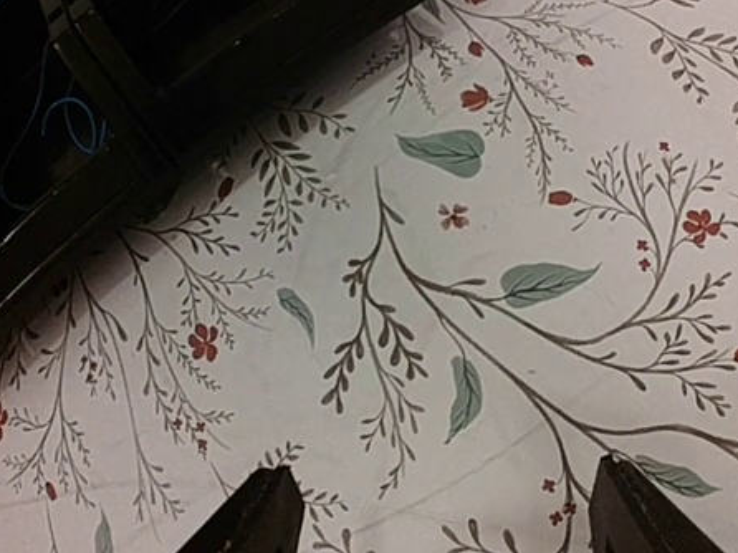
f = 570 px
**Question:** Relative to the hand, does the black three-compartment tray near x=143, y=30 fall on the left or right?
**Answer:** Hmm, left.

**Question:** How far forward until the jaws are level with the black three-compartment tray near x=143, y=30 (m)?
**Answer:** 0.208 m forward.

